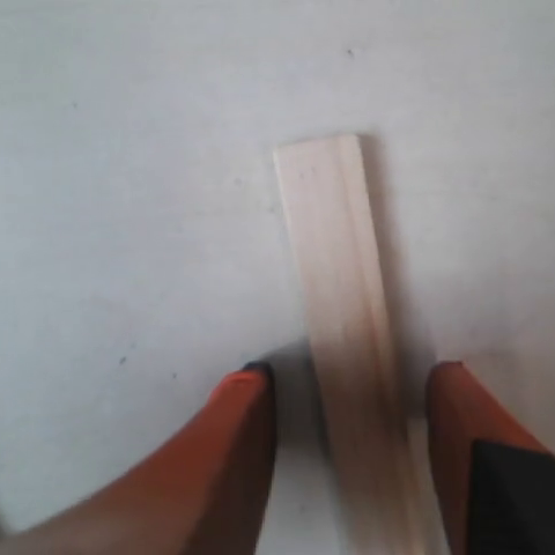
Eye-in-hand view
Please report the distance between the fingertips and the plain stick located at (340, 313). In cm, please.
2.0 cm
